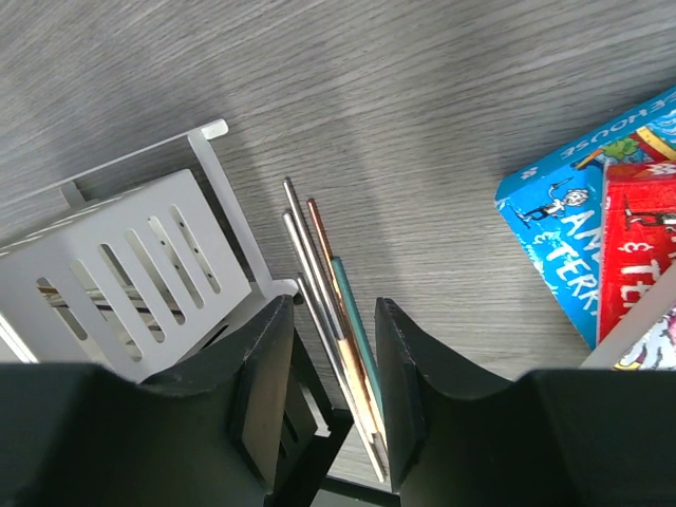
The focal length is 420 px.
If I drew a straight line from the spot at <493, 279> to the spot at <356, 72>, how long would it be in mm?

111

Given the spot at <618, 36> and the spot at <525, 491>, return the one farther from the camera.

spot at <618, 36>

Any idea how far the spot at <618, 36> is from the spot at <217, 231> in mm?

187

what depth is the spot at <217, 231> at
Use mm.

219

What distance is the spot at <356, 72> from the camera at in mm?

173

